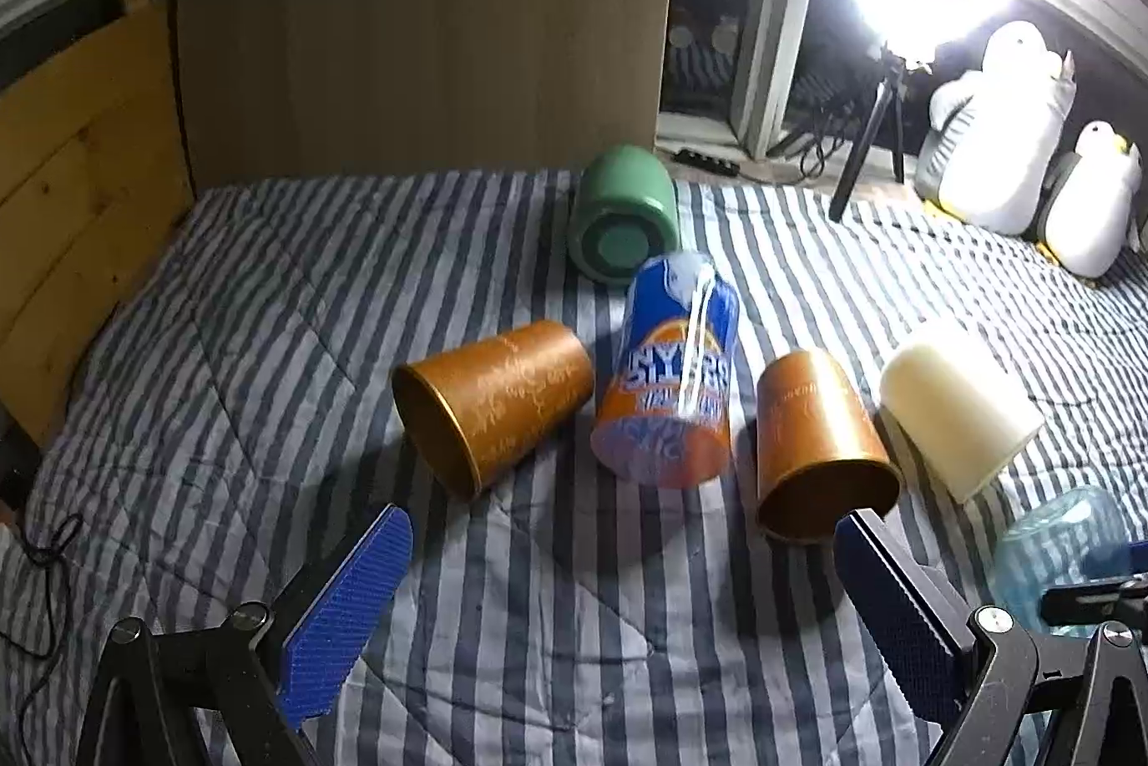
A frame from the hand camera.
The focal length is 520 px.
From the camera's view, which of the two is not the rightmost: the blue-orange printed cup at [670, 372] or the cream cup at [960, 408]?
1. the blue-orange printed cup 2. the cream cup
1. the blue-orange printed cup
If the arm picks up the cream cup at [960, 408] and sets it down on the green cup at [626, 216], is its sideways motion in the image rightward?
1. yes 2. no
2. no
